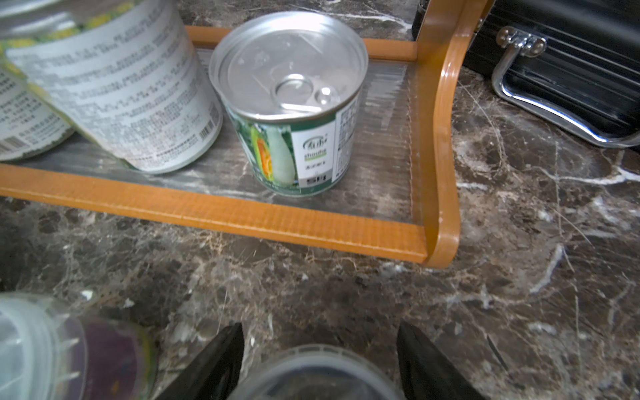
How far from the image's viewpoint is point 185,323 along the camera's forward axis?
0.437 ft

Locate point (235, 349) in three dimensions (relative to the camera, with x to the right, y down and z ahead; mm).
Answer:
(-32, 52, 87)

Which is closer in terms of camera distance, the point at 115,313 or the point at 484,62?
the point at 115,313

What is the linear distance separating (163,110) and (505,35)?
260 millimetres

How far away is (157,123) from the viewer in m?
0.13

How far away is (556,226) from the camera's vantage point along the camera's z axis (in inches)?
6.05

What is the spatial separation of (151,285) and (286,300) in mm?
87

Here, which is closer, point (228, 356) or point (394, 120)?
point (228, 356)

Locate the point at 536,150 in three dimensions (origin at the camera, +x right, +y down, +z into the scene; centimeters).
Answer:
(17.7, -4.1, 18.0)

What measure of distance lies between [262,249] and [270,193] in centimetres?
3.8

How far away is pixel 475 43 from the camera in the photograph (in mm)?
201

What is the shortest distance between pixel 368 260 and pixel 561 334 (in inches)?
4.46

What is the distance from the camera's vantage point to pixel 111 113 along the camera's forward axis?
0.11 m

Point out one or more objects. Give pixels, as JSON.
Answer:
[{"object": "upright clear cup", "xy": [311, 372]}]

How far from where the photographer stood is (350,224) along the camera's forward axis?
133mm

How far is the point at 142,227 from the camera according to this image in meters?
0.16

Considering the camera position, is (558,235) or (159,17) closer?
(159,17)

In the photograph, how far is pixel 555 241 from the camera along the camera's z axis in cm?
14.9
